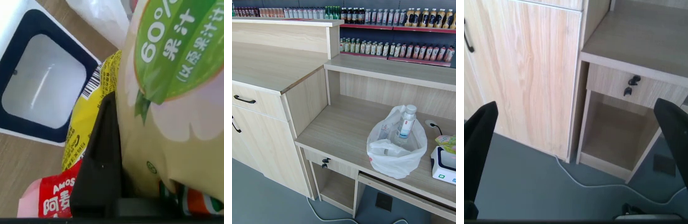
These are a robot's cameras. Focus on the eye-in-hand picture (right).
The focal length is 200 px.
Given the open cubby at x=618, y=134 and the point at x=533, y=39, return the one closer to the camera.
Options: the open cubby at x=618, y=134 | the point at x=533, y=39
the point at x=533, y=39
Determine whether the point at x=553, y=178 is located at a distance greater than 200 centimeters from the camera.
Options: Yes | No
No
